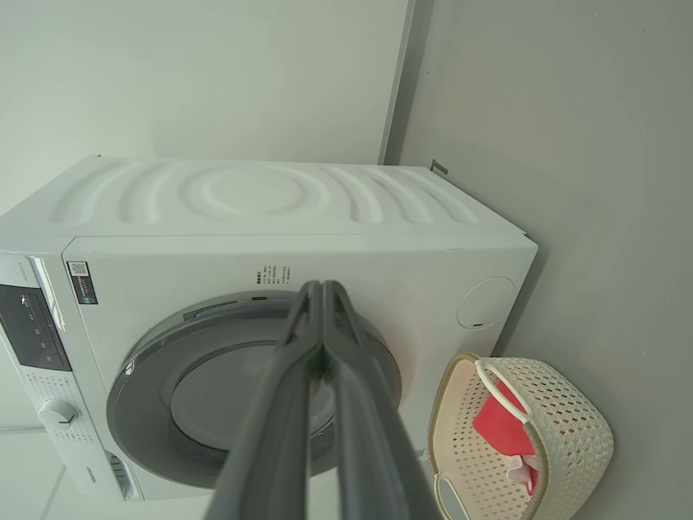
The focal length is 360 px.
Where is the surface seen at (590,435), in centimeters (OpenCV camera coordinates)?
(26.5, 19.2, 39.2)

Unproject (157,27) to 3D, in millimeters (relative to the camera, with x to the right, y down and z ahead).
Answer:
(-389, -478, 709)

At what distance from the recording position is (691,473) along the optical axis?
32.1 centimetres

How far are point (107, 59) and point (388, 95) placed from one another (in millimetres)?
631

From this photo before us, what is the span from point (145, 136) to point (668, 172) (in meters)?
0.91

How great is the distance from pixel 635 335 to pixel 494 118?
1.370ft

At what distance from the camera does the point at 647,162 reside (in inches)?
15.64

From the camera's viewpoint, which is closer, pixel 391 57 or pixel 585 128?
pixel 585 128

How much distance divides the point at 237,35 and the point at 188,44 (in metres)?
0.10

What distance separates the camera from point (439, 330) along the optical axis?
51.9cm

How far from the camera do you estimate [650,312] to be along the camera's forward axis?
14.94 inches

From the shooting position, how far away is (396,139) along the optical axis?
1021 millimetres

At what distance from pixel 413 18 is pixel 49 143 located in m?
0.91

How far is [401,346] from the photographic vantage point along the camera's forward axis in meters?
0.52

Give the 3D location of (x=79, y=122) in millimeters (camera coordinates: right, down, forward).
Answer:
(-608, -316, 754)

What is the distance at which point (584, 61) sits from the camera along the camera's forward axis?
481 millimetres

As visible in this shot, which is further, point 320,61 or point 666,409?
point 320,61

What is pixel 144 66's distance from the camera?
2.420ft

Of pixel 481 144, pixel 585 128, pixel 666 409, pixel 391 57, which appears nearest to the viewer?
pixel 666 409

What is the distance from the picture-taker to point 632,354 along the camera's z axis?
0.39 metres

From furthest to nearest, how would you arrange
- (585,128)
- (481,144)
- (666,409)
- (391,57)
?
(391,57)
(481,144)
(585,128)
(666,409)

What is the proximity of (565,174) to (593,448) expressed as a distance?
1.099 feet

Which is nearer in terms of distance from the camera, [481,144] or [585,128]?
[585,128]
